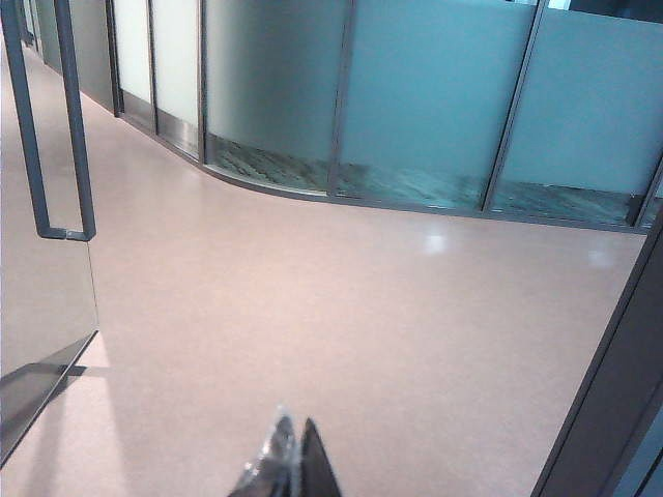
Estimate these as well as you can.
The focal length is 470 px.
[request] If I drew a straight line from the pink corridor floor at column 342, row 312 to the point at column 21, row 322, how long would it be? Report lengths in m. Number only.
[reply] 0.97
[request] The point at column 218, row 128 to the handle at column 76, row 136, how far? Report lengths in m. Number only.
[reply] 1.78
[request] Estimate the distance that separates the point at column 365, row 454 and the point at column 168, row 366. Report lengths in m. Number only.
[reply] 0.61
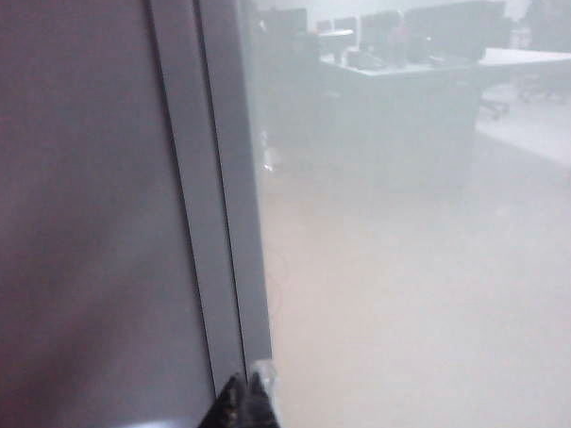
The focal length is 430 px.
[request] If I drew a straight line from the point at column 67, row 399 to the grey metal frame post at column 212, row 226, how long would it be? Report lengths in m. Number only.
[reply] 0.21
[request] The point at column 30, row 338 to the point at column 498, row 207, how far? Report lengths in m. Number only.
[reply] 0.41
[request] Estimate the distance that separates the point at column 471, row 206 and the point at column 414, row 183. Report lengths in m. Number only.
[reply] 0.06
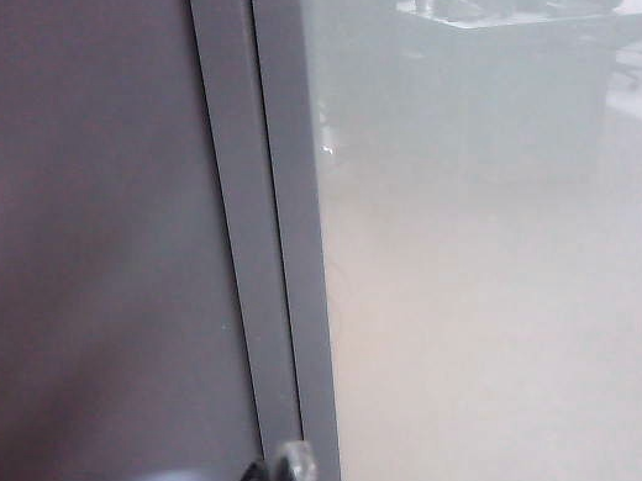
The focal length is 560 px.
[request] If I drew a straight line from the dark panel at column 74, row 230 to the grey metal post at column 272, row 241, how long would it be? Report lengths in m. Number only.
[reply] 0.11
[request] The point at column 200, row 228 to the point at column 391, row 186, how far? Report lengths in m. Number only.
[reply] 0.12
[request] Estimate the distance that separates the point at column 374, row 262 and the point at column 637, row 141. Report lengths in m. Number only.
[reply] 0.18
